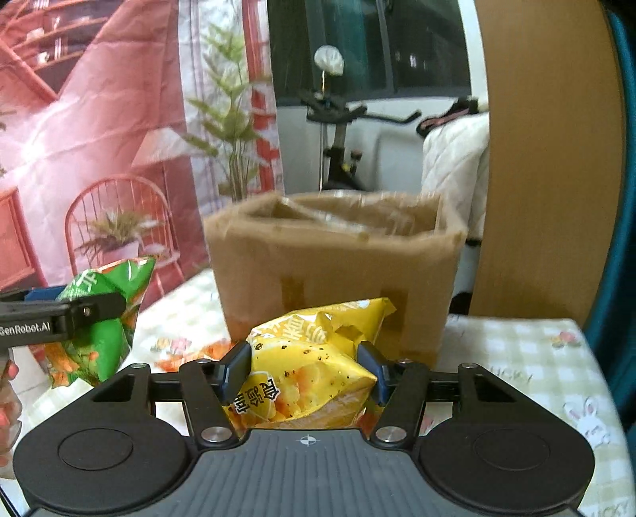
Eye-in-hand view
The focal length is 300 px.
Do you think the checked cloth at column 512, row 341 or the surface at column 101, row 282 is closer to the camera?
the surface at column 101, row 282
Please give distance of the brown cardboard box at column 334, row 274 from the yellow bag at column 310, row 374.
19.8 cm
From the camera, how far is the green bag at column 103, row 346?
16.7 cm
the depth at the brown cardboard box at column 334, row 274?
30.2 cm
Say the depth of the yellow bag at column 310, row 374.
11.0 cm
